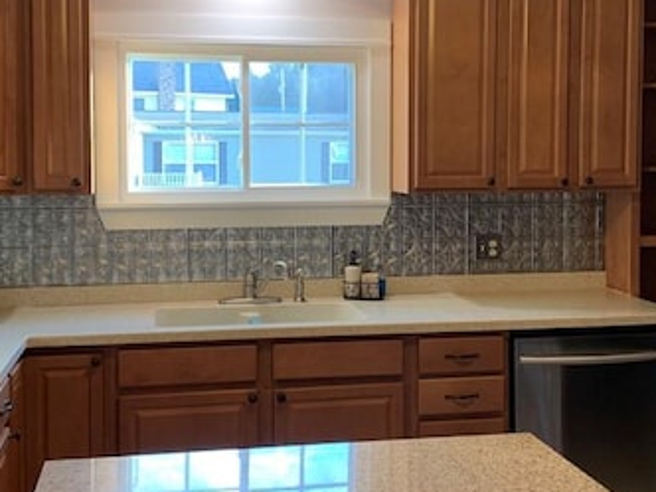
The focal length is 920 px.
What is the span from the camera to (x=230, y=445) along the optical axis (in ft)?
10.8

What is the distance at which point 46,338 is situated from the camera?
10.2 ft

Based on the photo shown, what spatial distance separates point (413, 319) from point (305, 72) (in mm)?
1171

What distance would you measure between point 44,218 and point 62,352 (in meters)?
0.77

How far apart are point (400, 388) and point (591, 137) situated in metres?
1.30

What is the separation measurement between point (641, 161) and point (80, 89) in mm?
2317

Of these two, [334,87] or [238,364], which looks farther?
[334,87]

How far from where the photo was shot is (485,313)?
138 inches

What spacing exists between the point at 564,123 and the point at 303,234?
3.84 ft

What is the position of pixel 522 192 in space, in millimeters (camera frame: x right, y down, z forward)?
(822, -227, 3871)

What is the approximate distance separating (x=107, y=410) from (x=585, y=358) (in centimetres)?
174

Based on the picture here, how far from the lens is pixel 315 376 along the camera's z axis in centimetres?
332

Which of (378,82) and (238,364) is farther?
(378,82)

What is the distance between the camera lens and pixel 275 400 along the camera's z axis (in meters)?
3.30

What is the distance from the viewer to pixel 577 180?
3741mm

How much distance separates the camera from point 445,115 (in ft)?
12.0

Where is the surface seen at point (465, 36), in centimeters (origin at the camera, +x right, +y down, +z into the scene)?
(55, -84, 363)

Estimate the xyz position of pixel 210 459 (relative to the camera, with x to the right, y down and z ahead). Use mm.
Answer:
(-242, 438, 1914)

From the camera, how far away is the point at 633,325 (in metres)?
3.47

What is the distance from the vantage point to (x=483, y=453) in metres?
1.93
